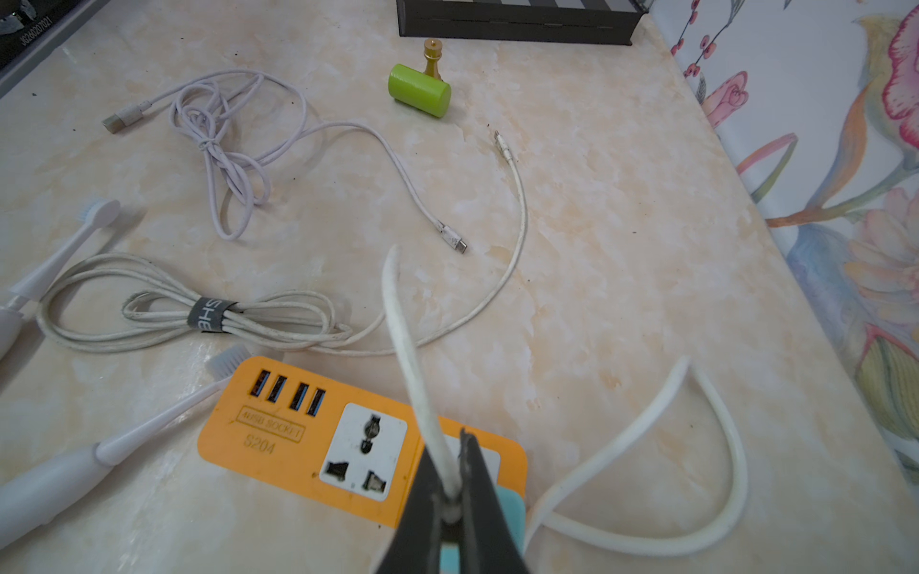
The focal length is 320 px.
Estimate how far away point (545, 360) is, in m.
0.220
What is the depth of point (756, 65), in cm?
35.5
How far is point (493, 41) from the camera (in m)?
0.409
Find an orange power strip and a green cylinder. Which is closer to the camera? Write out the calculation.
Orange power strip: at (317, 437), depth ≈ 15.4 cm
Green cylinder: at (416, 88), depth ≈ 30.8 cm
Compare the depths: 15.4 < 30.8
Closer to the camera: orange power strip
